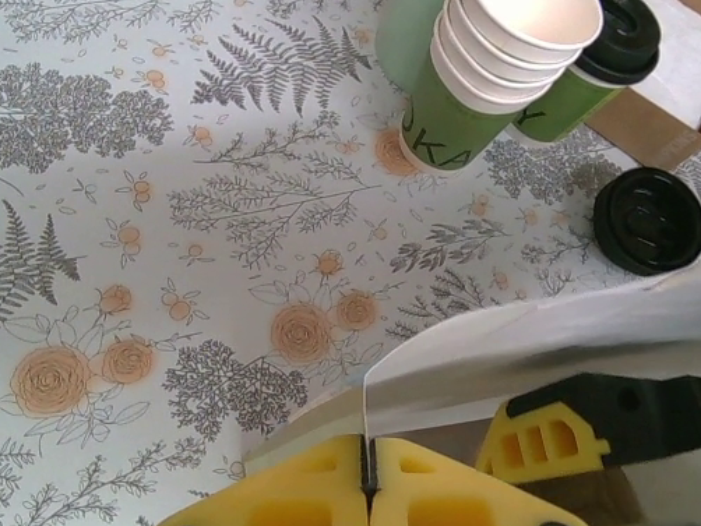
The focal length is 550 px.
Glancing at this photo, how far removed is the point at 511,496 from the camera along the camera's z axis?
70 mm

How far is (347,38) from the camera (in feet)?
1.566

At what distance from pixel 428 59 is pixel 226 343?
231mm

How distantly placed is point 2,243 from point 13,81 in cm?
12.5

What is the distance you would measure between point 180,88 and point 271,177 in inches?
3.90

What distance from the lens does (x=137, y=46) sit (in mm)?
416

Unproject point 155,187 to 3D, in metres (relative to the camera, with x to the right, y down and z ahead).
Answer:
(-0.133, -0.052, 0.374)

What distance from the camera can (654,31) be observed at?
1.274ft

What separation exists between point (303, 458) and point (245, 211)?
0.316 m

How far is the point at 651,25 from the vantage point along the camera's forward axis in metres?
0.390

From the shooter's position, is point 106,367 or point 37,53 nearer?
point 106,367

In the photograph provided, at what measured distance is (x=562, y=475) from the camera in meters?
0.163

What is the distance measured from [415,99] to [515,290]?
0.533ft

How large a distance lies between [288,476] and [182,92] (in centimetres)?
38.7

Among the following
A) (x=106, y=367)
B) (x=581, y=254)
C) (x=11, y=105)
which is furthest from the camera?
(x=581, y=254)

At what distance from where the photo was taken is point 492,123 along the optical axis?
1.203 feet

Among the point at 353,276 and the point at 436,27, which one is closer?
the point at 436,27

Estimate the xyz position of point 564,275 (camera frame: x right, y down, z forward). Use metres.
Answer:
(0.173, 0.010, 0.434)

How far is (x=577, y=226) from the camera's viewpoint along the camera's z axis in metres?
0.458

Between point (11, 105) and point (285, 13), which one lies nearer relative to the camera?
point (11, 105)

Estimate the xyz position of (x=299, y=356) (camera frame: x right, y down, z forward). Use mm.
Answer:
(-33, 60, 352)

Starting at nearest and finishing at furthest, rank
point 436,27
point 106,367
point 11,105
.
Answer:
point 106,367
point 436,27
point 11,105

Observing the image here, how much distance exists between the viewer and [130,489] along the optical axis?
298 millimetres
